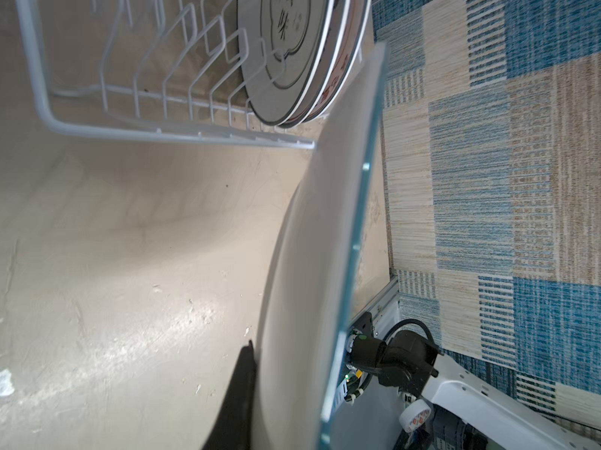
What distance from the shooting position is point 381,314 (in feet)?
2.267

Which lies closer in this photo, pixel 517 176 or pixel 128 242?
pixel 128 242

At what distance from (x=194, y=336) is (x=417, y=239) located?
647mm

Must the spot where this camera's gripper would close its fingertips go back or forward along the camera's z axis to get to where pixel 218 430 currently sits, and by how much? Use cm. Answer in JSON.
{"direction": "back", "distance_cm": 3.7}

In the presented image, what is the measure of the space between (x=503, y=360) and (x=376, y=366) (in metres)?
0.416

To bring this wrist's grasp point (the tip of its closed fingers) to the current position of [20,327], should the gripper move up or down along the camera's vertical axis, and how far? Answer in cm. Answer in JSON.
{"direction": "down", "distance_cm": 2.2}

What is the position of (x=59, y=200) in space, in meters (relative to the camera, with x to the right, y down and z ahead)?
(-0.189, -0.018, 0.174)

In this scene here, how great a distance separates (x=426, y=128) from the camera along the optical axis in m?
0.683

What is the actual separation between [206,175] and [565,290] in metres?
0.733

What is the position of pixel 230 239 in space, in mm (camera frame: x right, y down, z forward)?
(-88, 16, 301)

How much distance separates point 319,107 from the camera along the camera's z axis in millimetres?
251

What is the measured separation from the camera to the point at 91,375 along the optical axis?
194 millimetres

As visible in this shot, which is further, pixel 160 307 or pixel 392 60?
pixel 392 60

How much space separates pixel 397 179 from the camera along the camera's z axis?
0.748m

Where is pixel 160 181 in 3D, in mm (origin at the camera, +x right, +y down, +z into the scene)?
(-139, -41, 233)

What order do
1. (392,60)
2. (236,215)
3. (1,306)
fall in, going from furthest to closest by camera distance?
1. (392,60)
2. (236,215)
3. (1,306)

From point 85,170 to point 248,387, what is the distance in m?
0.216

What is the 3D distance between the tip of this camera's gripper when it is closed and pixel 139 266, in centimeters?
18.6

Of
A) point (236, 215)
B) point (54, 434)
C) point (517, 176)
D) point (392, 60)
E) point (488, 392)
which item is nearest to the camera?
point (54, 434)

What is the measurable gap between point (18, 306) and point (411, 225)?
0.777 meters

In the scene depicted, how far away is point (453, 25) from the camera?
0.615m

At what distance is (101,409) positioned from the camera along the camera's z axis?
0.657ft

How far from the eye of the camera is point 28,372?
0.535ft

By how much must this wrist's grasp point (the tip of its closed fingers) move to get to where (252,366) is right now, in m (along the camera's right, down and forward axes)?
(-0.002, -0.007, -0.016)

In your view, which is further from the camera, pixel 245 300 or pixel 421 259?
pixel 421 259

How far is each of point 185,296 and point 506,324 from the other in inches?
28.85

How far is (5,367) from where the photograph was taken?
0.502 ft
